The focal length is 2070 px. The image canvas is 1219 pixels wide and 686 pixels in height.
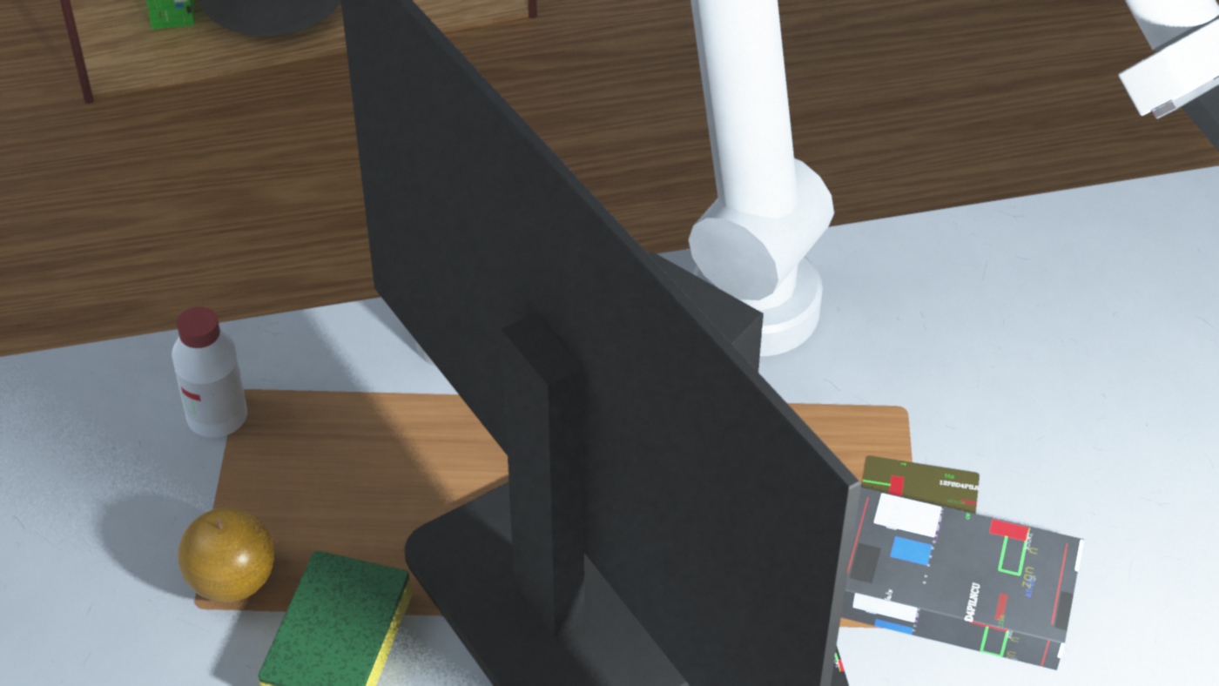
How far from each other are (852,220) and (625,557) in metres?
1.600

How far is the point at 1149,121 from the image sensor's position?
3.013 meters

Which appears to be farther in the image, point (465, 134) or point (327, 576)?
point (327, 576)

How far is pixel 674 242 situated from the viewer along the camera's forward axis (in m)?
2.842

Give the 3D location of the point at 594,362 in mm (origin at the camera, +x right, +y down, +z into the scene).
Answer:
(-9, 12, 1242)

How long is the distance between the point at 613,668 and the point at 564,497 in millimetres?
159

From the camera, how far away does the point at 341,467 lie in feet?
5.128

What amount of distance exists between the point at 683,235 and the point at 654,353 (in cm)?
170.3

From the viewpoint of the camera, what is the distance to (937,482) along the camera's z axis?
1.555 metres

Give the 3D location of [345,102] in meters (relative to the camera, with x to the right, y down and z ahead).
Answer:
(-0.388, -0.353, 3.034)

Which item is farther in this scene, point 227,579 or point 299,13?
point 299,13

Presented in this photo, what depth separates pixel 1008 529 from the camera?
1.483 metres

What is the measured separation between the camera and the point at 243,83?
306.1 centimetres

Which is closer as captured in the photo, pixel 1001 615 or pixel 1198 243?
pixel 1001 615

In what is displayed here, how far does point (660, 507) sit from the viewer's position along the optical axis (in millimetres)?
1248

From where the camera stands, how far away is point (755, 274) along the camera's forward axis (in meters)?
1.574

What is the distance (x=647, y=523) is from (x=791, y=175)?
1.244ft

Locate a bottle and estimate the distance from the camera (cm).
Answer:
[208,374], 153.0 cm
